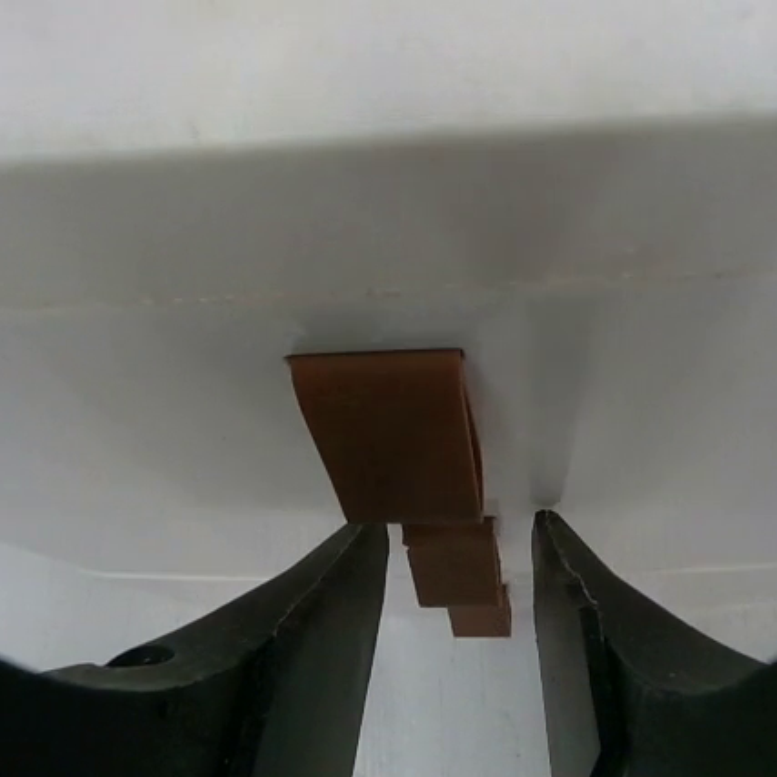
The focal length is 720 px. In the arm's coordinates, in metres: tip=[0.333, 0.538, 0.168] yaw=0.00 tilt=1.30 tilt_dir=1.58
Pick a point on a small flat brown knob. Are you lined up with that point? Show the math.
Small flat brown knob: at (388, 437)
Where the gripper would land if lowered vertically: (458, 526)
Offset right in the image ≈ -0.004 m
Offset up in the image ≈ -0.005 m, ignoring height (the point only appears above the landing spot because of the viewpoint)
Image right, in the arm's axes = (cos(yaw), sin(yaw)) = (cos(0.00), sin(0.00)) = (1.000, 0.000)
Image up, in the arm's axes = (-sin(yaw), cos(yaw)) = (0.000, 1.000)
Move = offset right · image right + offset up · image up = -0.004 · (1.000, 0.000) + (-0.005) · (0.000, 1.000) = (-0.004, -0.005) m
New position = tip + move = (0.333, 0.538) + (-0.004, -0.005) = (0.329, 0.533) m
Distance to move = √((-0.004)² + (-0.005)²) = 0.006 m
Lined up (within 0.02 m)? 0.006 < 0.02, so yes
